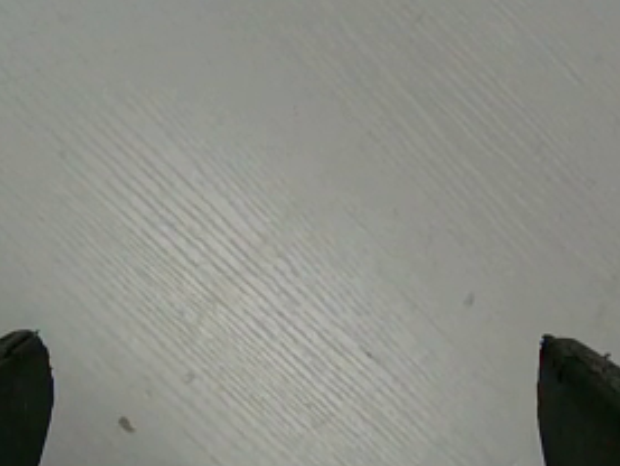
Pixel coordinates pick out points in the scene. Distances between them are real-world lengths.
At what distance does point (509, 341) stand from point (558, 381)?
0.827 feet

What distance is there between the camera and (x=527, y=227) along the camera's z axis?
0.39 meters

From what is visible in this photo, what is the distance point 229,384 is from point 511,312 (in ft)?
0.42

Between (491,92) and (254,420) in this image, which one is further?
(491,92)

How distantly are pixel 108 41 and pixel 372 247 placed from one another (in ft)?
0.44

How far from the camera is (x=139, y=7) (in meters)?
0.36

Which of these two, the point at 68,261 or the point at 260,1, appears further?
the point at 260,1

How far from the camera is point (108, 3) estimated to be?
13.89 inches

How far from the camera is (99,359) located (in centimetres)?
33.2

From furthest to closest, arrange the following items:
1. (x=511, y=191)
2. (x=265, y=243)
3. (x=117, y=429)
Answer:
1. (x=511, y=191)
2. (x=265, y=243)
3. (x=117, y=429)

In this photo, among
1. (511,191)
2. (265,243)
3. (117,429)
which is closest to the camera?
(117,429)

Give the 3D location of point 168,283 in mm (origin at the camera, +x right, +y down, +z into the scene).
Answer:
(-55, 20, 343)

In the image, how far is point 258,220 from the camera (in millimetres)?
357

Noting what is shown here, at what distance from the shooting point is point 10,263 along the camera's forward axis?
32.8cm

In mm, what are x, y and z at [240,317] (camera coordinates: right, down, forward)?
(-27, 34, 349)

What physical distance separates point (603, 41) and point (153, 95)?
21.4 centimetres

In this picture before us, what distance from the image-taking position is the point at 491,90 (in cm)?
39.6

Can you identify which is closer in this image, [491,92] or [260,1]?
[260,1]

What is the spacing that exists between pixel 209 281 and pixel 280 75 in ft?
0.30

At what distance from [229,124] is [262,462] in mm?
136

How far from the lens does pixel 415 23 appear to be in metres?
0.39

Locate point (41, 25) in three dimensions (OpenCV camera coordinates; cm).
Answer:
(-10.4, -8.0, 34.4)

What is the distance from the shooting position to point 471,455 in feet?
1.21
